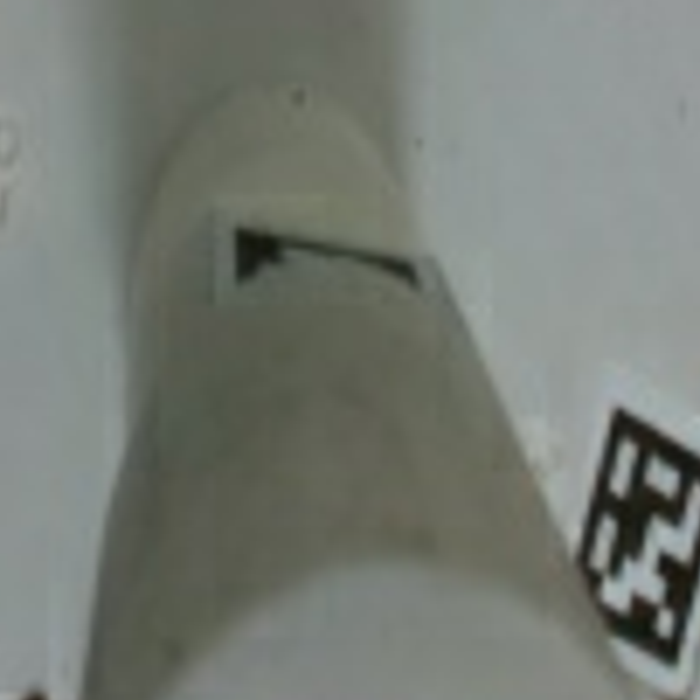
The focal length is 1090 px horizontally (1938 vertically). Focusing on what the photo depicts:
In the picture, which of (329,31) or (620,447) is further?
(620,447)

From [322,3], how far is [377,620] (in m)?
0.095

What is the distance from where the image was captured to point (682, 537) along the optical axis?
18.3 centimetres

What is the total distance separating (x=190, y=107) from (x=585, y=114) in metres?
0.059

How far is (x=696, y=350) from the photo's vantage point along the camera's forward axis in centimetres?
17.7

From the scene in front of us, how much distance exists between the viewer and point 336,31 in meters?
0.157

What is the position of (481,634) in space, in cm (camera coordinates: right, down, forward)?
(0.8, 1.0, 7.0)

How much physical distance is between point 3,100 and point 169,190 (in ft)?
0.080

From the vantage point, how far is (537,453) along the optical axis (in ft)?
0.576

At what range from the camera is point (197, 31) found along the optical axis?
0.503 feet

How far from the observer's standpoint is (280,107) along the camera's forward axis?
0.156 metres

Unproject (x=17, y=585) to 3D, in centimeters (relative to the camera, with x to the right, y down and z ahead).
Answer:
(-5.0, 2.0, 16.3)

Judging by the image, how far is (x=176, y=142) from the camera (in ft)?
0.509

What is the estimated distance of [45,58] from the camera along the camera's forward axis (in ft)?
0.492

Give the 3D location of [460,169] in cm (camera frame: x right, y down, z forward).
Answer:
(1.7, -1.5, 16.5)

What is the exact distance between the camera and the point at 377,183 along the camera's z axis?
0.501ft

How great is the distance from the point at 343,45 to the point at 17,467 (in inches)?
2.34

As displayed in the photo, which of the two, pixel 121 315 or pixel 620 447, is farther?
pixel 620 447
